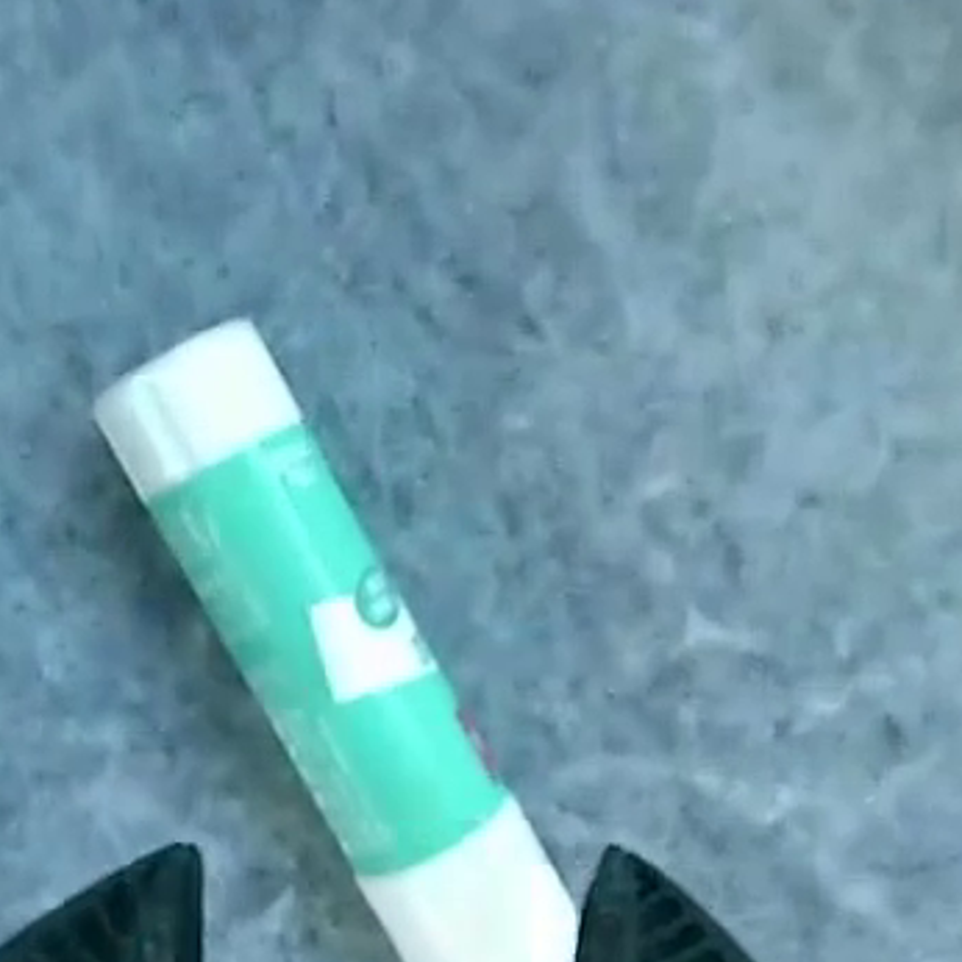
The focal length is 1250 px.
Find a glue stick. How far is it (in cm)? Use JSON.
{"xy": [321, 674], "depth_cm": 12.4}
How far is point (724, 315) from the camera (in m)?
0.135
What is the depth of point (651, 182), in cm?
13.4
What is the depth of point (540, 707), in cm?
13.9
